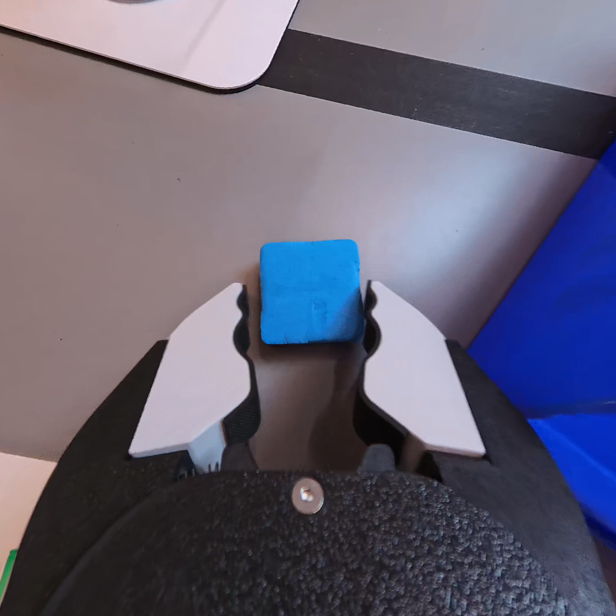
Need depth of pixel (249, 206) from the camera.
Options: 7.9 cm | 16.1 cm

16.1 cm

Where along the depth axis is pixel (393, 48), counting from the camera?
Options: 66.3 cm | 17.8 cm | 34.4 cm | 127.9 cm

17.8 cm

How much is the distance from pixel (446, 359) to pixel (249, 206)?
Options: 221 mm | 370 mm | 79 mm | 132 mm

132 mm

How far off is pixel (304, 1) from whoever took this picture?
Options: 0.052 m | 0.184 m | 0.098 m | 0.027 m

0.184 m

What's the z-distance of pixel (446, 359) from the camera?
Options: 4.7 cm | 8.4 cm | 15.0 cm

8.4 cm

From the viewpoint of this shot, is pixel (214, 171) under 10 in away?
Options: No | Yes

Yes

